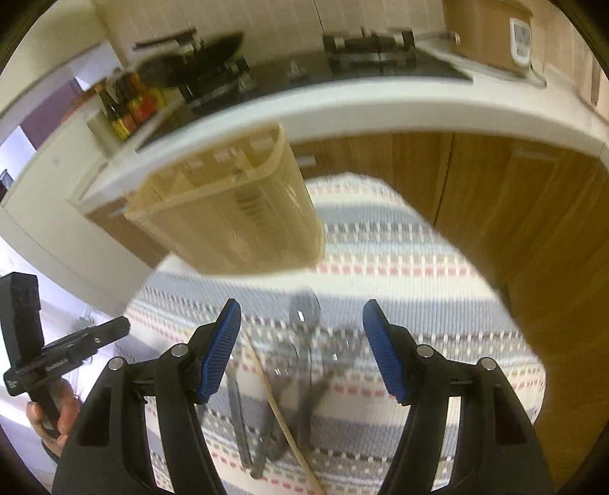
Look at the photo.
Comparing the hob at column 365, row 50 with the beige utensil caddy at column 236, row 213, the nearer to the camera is the beige utensil caddy.
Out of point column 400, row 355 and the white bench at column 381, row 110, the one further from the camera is the white bench at column 381, row 110.
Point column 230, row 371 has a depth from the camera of twenty-three centimetres.
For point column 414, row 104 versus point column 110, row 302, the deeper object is point column 110, row 302.
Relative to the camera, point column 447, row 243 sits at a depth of twenty-three centimetres.
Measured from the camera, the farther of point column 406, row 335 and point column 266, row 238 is point column 266, row 238.
